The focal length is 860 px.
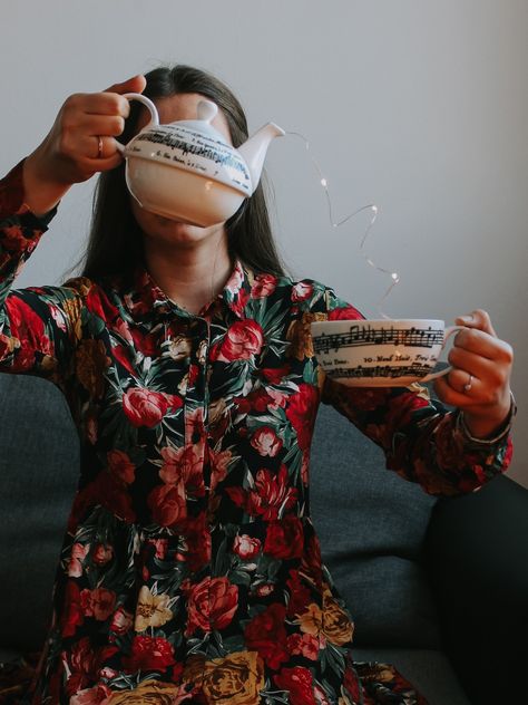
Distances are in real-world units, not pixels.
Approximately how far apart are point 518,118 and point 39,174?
47.9 inches

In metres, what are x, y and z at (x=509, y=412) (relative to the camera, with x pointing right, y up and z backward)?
(0.24, -0.06, -0.85)

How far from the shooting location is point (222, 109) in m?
1.03

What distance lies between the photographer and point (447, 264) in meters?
1.73

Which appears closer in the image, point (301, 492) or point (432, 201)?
point (301, 492)

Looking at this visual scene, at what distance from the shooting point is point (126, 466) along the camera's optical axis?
3.07ft

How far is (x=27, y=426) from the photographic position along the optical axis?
1384 mm

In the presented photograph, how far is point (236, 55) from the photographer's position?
166cm

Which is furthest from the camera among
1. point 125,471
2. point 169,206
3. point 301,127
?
point 301,127

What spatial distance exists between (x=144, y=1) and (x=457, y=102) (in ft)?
2.08

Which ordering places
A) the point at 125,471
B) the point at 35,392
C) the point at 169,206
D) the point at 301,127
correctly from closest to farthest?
the point at 169,206 < the point at 125,471 < the point at 35,392 < the point at 301,127

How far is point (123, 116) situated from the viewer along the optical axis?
28.9 inches

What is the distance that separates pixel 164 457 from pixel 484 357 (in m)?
0.36

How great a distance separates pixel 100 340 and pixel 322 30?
3.17 feet

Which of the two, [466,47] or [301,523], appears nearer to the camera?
[301,523]

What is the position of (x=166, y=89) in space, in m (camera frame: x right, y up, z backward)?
(-0.11, 0.31, -1.01)

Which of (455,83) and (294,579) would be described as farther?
(455,83)

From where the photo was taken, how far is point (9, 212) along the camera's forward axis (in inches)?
30.4

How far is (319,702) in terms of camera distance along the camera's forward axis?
0.88 m

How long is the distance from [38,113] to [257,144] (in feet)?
3.09

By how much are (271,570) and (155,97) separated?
55 centimetres

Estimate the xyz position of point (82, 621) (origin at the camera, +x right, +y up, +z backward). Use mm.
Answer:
(-191, -284, -910)

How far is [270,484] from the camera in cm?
95
